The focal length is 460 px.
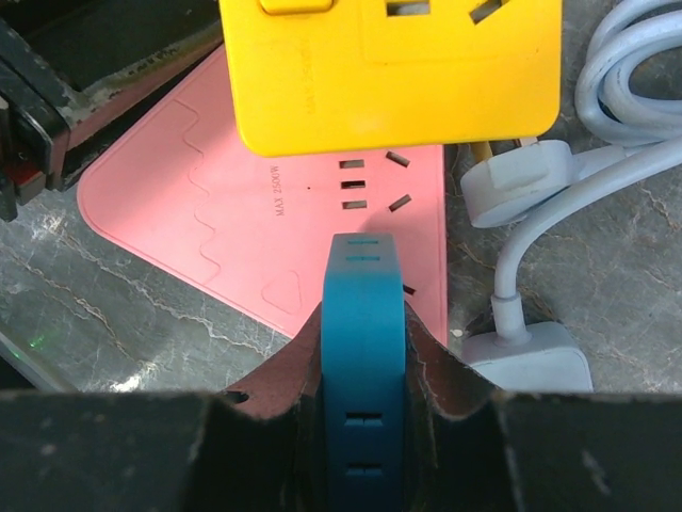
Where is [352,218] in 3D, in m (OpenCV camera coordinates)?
(0.004, -0.012, 0.146)

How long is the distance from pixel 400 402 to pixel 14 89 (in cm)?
8.9

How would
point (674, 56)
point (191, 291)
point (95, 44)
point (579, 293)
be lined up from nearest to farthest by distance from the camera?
point (95, 44) → point (674, 56) → point (579, 293) → point (191, 291)

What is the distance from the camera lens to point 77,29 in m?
0.108

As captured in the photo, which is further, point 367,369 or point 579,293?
point 579,293

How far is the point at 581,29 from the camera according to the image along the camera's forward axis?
14.7cm

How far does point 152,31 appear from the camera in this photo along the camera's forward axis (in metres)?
0.116

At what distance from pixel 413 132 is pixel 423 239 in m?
0.069

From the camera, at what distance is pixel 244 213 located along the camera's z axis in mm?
147

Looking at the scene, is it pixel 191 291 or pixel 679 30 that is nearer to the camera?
pixel 679 30

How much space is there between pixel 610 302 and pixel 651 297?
15 mm

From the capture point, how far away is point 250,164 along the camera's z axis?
0.466 feet

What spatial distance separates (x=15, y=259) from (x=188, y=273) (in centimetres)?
12.5

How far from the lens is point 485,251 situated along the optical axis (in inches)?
6.81

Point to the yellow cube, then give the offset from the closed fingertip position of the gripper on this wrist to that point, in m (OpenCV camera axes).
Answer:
[391,75], offset (0.001, -0.049, -0.069)

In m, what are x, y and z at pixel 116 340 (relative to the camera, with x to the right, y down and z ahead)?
(-0.105, 0.040, 0.224)

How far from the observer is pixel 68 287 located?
0.222 m

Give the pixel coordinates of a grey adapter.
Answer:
(530, 357)

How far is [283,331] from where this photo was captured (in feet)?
0.519

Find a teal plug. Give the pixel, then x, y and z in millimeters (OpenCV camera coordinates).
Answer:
[363, 300], at (5, 9, 94)
